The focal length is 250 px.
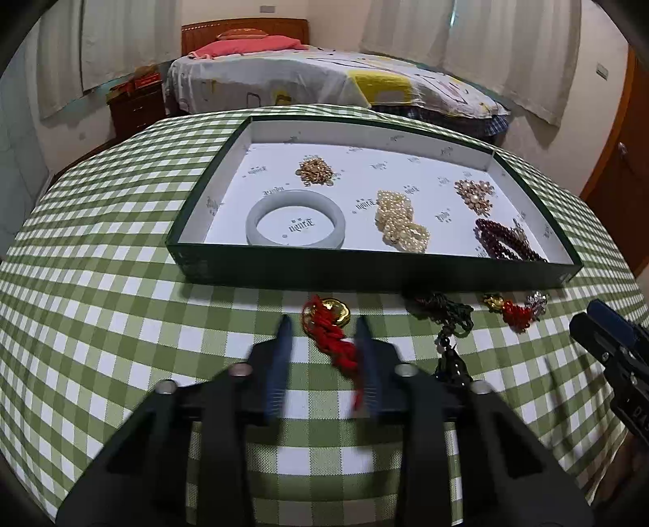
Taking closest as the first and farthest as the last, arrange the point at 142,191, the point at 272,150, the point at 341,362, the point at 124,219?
the point at 341,362, the point at 124,219, the point at 142,191, the point at 272,150

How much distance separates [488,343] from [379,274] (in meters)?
0.09

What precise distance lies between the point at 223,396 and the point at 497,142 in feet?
6.29

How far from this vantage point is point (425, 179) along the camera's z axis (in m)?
0.24

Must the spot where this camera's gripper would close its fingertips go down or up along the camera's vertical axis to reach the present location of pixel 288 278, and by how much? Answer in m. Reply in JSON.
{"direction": "up", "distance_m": 0.025}

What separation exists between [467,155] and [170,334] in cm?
37.1

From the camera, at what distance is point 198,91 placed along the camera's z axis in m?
1.01

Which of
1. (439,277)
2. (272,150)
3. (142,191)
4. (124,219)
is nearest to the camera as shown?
(439,277)

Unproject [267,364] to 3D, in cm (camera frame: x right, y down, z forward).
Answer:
(-2.0, 3.6, 8.1)

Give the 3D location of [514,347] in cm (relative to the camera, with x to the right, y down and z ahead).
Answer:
(12.9, 5.8, 12.6)

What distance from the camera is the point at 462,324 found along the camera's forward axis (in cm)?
13.1

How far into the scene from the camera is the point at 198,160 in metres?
0.24

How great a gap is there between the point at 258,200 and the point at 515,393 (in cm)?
23.4

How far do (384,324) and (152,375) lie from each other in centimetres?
13.3

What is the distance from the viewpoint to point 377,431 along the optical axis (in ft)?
0.32

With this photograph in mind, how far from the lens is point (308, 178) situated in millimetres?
217

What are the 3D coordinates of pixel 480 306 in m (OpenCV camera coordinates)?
(0.107, 0.031, 0.146)

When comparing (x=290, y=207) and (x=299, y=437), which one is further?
(x=290, y=207)

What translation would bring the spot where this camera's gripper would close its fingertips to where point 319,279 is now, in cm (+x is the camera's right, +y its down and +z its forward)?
(-0.3, -2.5, 0.6)

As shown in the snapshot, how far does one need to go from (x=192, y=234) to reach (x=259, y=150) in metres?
0.15

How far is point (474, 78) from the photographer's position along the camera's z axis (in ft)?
3.53

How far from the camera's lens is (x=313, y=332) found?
125mm

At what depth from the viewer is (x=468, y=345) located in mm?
127

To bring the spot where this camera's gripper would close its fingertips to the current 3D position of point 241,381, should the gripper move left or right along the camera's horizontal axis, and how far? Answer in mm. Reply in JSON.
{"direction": "left", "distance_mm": 27}

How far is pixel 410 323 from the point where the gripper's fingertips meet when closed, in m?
0.05

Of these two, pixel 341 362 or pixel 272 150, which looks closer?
pixel 341 362

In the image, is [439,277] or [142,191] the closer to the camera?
[439,277]
